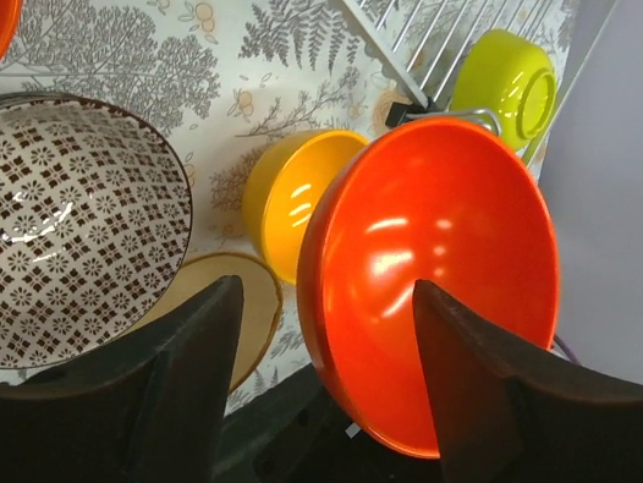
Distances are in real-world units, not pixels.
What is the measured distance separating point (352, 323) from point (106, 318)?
127 millimetres

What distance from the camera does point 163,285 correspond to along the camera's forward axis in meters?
0.24

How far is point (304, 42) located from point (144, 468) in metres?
0.31

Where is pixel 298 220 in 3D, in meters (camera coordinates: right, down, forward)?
(-0.017, -0.016, 0.358)

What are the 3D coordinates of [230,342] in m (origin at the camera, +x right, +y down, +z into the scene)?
(-0.025, 0.028, 0.132)

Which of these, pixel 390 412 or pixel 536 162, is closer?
pixel 390 412

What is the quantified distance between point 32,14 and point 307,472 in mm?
262

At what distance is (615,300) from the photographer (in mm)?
739

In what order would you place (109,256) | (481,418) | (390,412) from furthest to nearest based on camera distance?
1. (109,256)
2. (390,412)
3. (481,418)

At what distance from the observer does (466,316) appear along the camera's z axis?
0.350 ft

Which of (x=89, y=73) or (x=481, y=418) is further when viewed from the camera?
(x=89, y=73)

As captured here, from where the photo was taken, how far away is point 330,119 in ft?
1.23

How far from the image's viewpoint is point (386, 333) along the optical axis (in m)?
0.18

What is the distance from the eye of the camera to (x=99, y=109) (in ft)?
0.60

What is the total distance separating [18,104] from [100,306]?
106 mm

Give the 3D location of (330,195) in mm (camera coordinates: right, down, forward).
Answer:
(3, -14, 141)

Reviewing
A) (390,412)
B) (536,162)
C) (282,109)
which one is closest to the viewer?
(390,412)

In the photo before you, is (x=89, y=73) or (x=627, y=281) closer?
(x=89, y=73)

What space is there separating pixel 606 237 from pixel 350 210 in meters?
0.68

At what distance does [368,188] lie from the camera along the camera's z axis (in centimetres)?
17.5

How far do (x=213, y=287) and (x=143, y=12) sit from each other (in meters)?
0.20

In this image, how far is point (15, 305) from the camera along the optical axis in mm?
220

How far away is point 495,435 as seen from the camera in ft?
0.24
